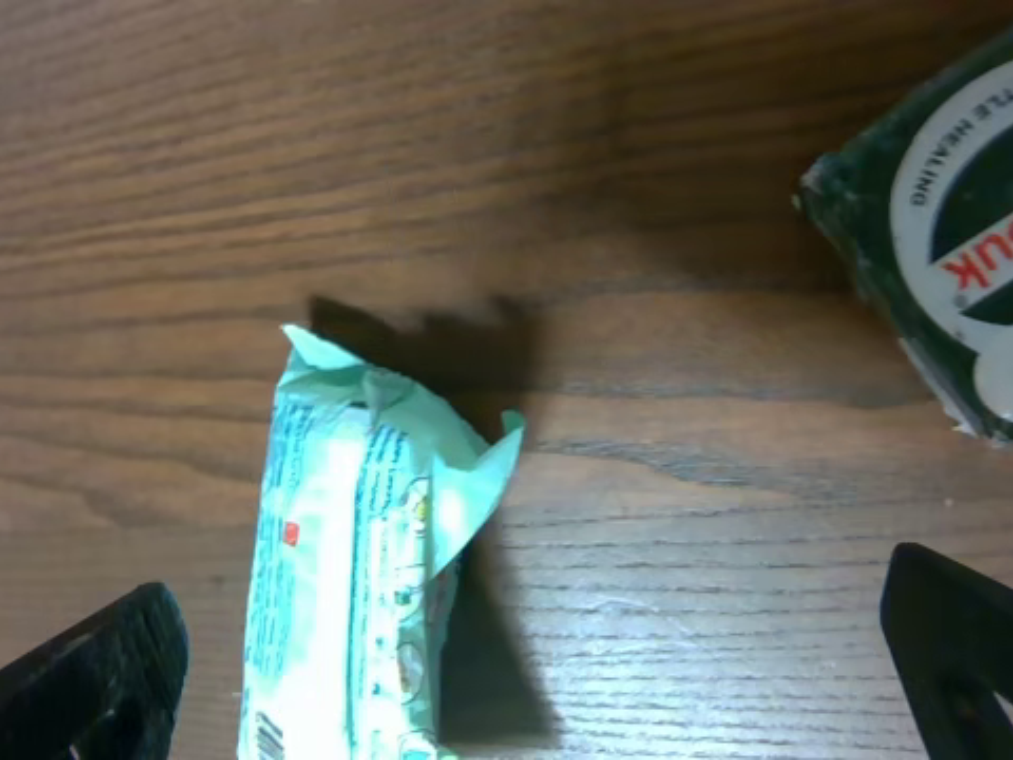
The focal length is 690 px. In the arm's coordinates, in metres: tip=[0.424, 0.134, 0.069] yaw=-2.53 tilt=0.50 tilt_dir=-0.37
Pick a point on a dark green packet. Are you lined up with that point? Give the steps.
Dark green packet: at (999, 207)
Going straight down, the gripper lands at: (606, 513)
Gap right in the picture: about 0.073 m
Gap up in the picture: about 0.065 m
Picture right, in the arm's axes = (cos(yaw), sin(yaw)) = (cos(-2.53), sin(-2.53)) = (-0.819, -0.574)
Picture up, in the arm's axes = (-sin(yaw), cos(yaw)) = (0.574, -0.819)
Move = gap right * picture right + gap up * picture up = 0.073 * (-0.819, -0.574) + 0.065 * (0.574, -0.819) = (-0.022, -0.095) m
Target = tip + move = (0.424, 0.134) + (-0.022, -0.095) = (0.402, 0.039) m
Distance to move = sqrt((-0.022)^2 + (-0.095)^2) = 0.098 m
Lined up (within 0.02 m)? 0.098 >= 0.02, so no
